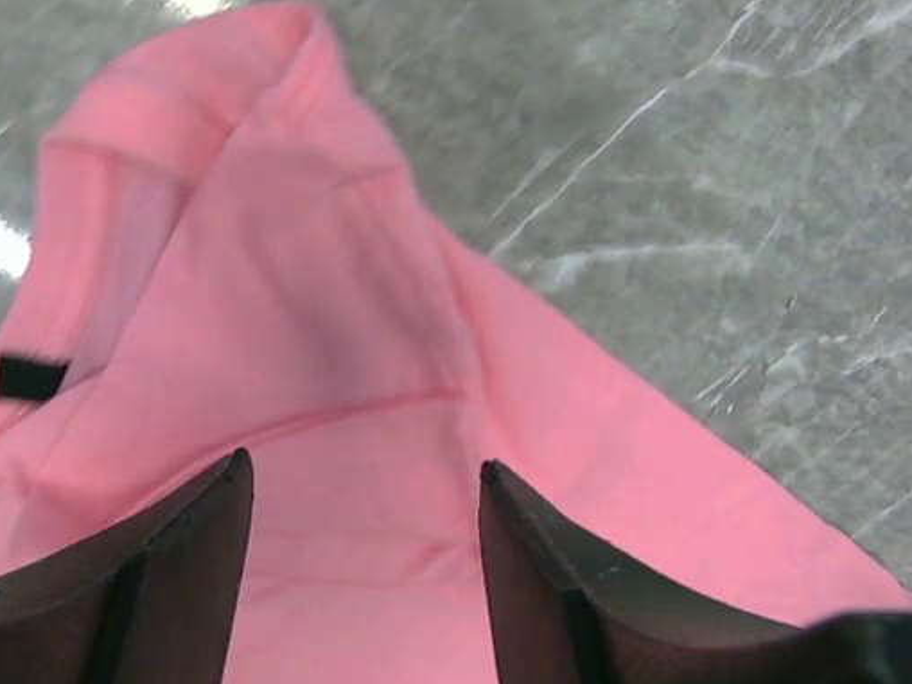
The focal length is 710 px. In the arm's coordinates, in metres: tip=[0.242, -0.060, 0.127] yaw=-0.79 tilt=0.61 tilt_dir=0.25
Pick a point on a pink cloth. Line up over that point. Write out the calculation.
Pink cloth: at (245, 277)
Where the gripper would land: (269, 330)
Gap right in the image: about -0.008 m
Gap up in the image: about 0.020 m
Image right, in the arm's axes = (cos(yaw), sin(yaw)) = (cos(-0.79), sin(-0.79)) = (0.704, -0.710)
Image up, in the arm's axes = (-sin(yaw), cos(yaw)) = (0.710, 0.704)
Move = gap right * image right + gap up * image up = -0.008 * (0.704, -0.710) + 0.020 * (0.710, 0.704) = (0.009, 0.020) m
Goal = tip + move = (0.242, -0.060) + (0.009, 0.020) = (0.251, -0.040) m
Distance to move = sqrt(0.009^2 + 0.020^2) = 0.022 m
Already lined up (within 0.02 m)? 0.022 >= 0.02, so no
